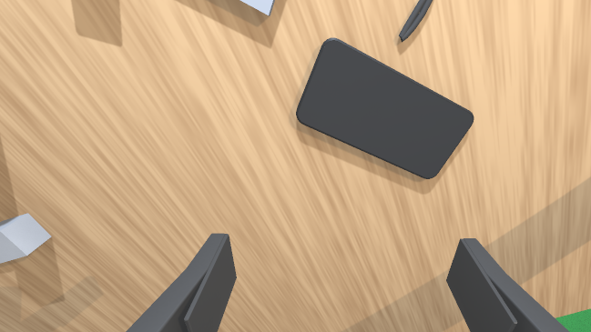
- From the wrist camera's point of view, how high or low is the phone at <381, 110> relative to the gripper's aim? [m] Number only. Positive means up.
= 0.024
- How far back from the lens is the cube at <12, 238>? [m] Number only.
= 0.272
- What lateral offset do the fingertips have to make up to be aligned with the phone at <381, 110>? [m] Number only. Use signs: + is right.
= 0.039
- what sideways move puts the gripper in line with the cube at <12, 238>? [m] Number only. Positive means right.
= -0.300
